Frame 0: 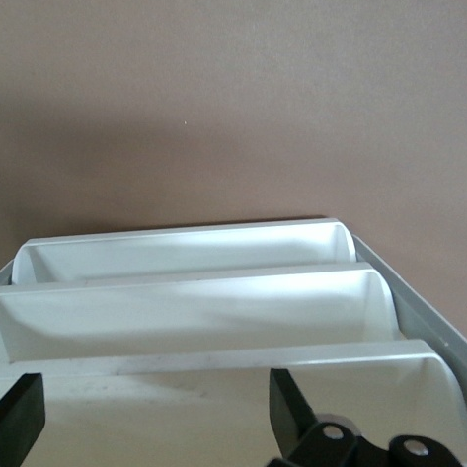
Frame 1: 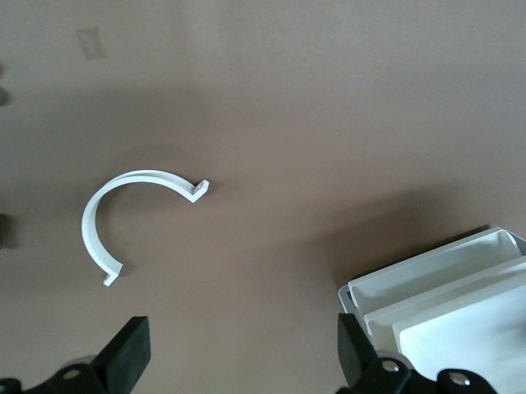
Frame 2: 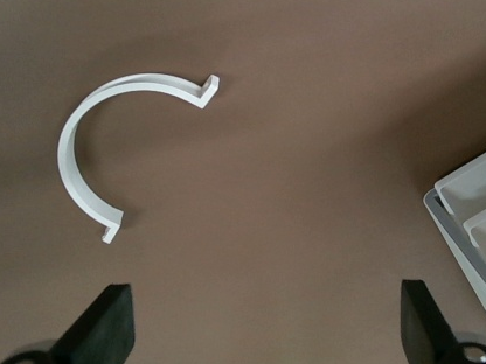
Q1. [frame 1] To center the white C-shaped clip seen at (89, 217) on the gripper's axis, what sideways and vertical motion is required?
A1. left: 20.9 cm, up: 2.1 cm

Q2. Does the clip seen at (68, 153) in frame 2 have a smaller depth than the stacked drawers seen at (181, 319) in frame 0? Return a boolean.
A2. false

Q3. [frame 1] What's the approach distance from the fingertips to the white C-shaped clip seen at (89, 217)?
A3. approximately 23.3 cm

